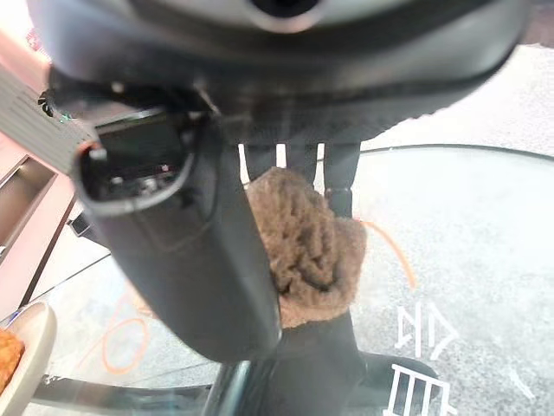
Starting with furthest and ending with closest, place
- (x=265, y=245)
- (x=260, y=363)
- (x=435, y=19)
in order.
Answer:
1. (x=260, y=363)
2. (x=265, y=245)
3. (x=435, y=19)

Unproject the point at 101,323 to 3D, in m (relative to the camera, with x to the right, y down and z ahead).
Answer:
(-0.213, 0.133, 0.322)

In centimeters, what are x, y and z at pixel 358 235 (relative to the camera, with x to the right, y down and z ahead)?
(3.2, 0.8, 10.1)

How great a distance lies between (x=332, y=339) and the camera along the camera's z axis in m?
0.18

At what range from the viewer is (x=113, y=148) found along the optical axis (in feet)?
0.18

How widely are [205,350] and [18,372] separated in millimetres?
318

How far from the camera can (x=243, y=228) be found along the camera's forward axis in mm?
70

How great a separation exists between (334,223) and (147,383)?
0.781ft

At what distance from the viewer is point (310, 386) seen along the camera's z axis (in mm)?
172

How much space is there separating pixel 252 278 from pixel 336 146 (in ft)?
0.20

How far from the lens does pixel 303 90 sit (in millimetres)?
52

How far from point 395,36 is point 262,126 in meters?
0.03

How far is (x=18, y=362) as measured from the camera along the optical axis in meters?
0.28

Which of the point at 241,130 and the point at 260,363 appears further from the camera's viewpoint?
the point at 260,363

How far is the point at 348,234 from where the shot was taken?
0.10 m

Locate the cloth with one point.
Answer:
(306, 242)

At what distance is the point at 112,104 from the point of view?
2.11 inches

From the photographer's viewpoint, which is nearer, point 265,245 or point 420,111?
point 420,111
